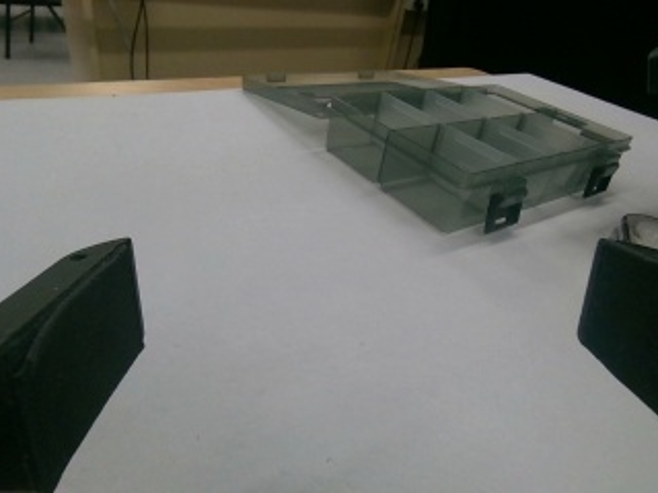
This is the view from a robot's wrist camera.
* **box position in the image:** column 453, row 194
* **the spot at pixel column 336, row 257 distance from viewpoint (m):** 0.231
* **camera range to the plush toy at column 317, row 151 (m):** Not in this picture.
